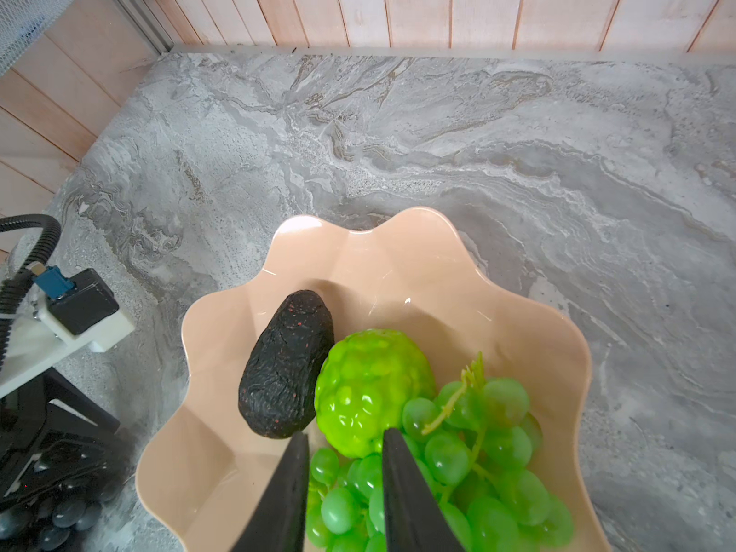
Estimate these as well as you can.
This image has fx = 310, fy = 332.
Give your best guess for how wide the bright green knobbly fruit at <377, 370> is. 67mm
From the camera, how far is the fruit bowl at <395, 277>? 213mm
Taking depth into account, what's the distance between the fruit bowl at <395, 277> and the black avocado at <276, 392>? 103mm
